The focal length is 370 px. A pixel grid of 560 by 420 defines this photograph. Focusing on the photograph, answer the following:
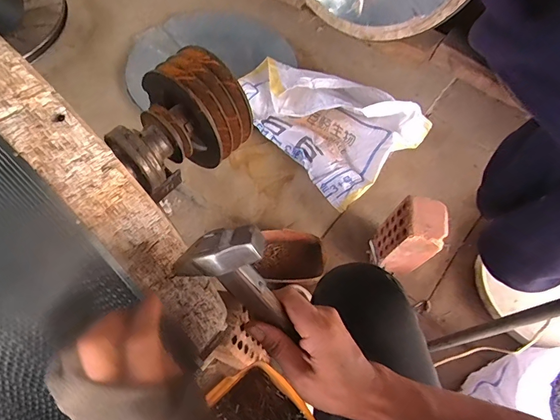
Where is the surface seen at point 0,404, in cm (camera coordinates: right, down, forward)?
(-21.8, 15.2, 26.0)

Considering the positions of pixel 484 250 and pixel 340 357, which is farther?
pixel 484 250

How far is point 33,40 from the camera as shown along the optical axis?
3.695 feet

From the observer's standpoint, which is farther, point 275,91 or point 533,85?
point 275,91

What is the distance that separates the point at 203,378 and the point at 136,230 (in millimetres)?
625

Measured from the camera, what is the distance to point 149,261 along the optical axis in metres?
0.33

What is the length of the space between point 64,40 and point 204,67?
0.88 meters

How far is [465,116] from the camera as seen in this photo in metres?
1.23

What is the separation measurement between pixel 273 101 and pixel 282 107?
0.102 feet

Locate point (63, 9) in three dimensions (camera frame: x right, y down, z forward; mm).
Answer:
(-719, -661, 1187)

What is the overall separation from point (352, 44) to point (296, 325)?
1.14m

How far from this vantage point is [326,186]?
1.01m

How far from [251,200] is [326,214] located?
0.676ft

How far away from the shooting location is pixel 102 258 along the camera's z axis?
0.30m

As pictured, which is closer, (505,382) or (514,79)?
(514,79)

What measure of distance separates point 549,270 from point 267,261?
584mm

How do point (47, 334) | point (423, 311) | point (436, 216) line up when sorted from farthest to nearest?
point (423, 311) → point (436, 216) → point (47, 334)

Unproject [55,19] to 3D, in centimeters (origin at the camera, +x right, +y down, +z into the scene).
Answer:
(-73.6, -62.2, 116.7)

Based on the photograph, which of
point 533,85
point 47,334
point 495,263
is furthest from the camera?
point 495,263

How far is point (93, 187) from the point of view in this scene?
300 millimetres

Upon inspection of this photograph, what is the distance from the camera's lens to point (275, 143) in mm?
1063

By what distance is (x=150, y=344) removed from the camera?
24.9 centimetres

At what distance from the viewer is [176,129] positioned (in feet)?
1.96
